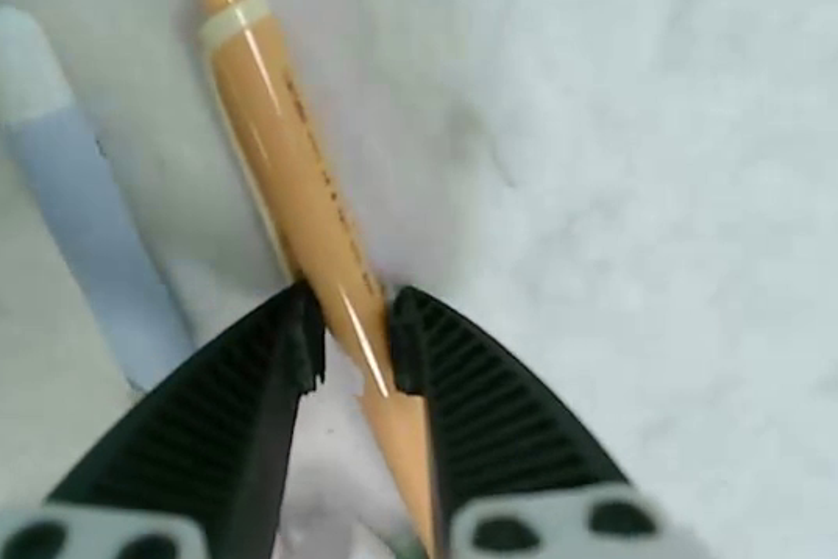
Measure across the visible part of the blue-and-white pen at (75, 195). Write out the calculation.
Actual size ≈ 1.3 cm
Endpoints: (41, 213), (113, 177)
Apparent size = sqrt((113 - 41)^2 + (213 - 177)^2) = 80 px
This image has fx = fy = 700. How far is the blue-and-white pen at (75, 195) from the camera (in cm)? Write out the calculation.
Distance from the camera = focal length * actual size / apparent size = 700 * 1.3 / 80 = 11.4 cm
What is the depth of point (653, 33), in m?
0.111
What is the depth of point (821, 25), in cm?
11.2
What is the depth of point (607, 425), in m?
0.145
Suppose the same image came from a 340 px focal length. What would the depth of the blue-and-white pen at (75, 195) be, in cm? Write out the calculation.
Distance from the camera = focal length * actual size / apparent size = 340 * 1.3 / 80 = 5.5 cm
